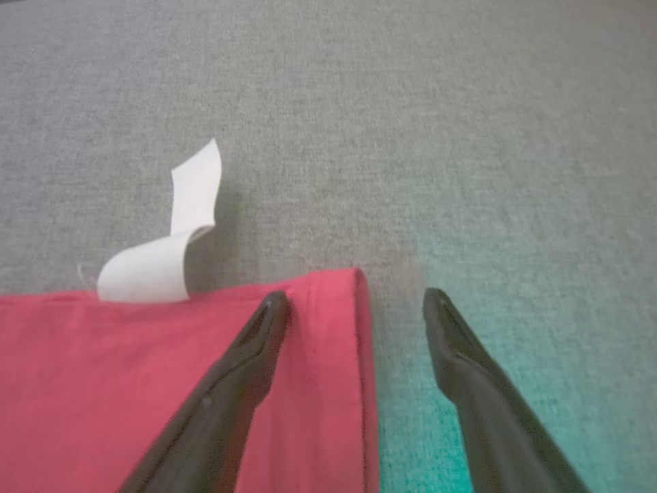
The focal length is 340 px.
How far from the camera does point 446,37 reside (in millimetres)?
169

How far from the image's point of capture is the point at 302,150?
5.29 inches

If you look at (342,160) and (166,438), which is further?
(342,160)

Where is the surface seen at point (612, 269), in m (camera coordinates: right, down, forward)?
(0.100, 0.008, 0.110)

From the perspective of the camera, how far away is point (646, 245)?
11.4 cm

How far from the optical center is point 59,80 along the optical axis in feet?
0.522

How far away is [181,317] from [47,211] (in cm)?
6.7

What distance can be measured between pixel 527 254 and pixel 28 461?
0.162 m

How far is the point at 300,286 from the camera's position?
10.6 cm

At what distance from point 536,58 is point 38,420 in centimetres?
23.9

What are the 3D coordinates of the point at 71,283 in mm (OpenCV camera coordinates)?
(-83, 12, 112)

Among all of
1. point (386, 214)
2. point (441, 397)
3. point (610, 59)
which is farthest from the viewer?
point (610, 59)

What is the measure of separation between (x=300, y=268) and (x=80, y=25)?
0.184 meters

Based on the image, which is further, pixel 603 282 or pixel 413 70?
pixel 413 70

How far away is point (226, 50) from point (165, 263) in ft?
0.381

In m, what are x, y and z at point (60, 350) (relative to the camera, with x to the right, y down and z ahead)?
(-0.079, 0.031, 0.100)

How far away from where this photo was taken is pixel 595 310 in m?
0.104

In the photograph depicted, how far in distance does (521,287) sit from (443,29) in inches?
5.50

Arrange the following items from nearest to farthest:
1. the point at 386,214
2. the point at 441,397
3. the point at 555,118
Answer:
the point at 441,397 < the point at 386,214 < the point at 555,118

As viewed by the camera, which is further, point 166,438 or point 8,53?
point 8,53

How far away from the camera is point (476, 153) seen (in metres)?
0.133

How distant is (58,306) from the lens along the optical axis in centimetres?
10.6

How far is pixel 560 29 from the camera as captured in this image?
0.176m
